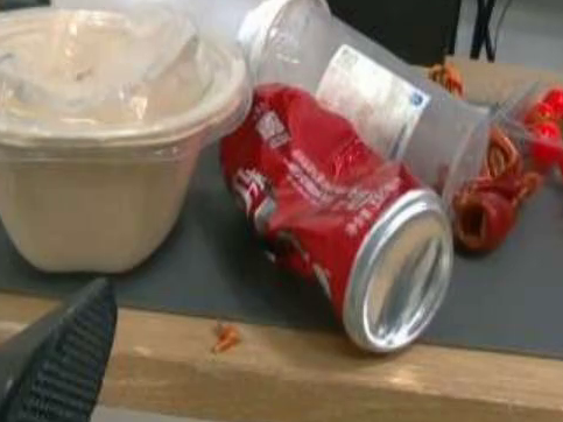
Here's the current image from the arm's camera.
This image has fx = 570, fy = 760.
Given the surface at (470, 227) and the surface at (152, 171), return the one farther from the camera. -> The more distant is the surface at (470, 227).
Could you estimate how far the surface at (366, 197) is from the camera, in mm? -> The camera is 220 mm from the surface at (366, 197).
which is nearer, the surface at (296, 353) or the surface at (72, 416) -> the surface at (72, 416)
